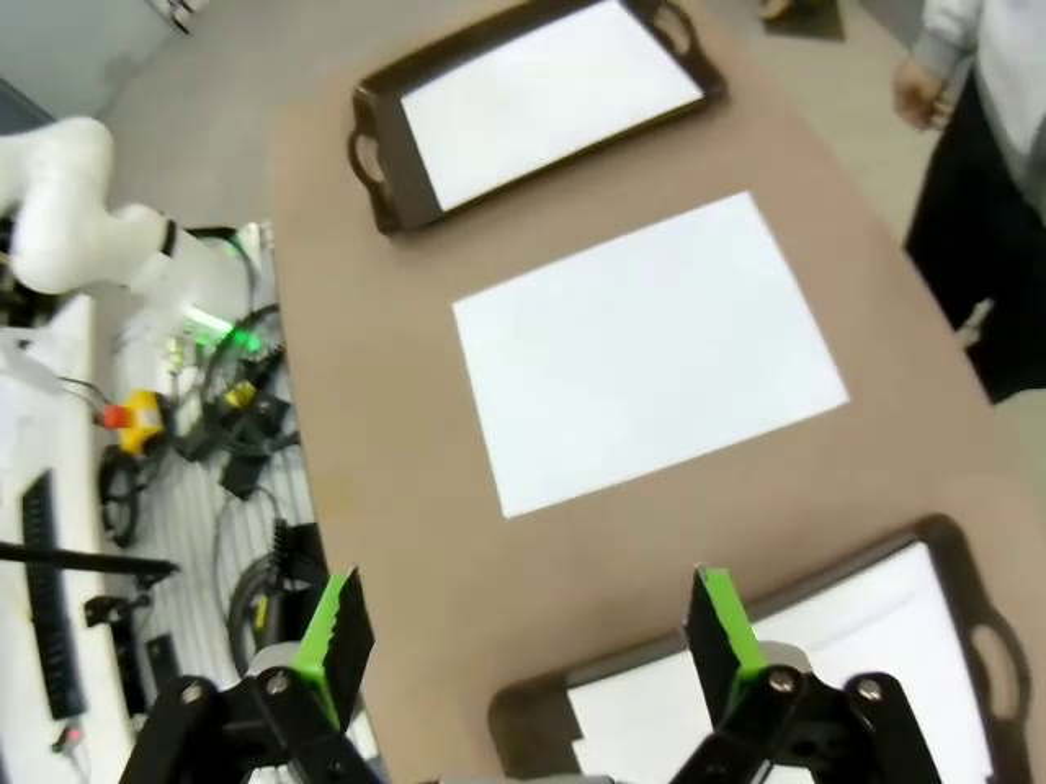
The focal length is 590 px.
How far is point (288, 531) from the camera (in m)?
0.704
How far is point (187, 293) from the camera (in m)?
0.734
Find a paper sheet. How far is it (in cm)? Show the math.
Pixel: (662, 347)
Edge pixels: (477, 409), (801, 296)
Size in the image = sqrt((801 - 477)**2 + (409 - 296)**2) = 343 px
True size ~ 29.7 cm
Distance from the camera = focal length * true size / size in the image = 590 * 29.7 / 343 = 51.1 cm
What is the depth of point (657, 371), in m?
0.475
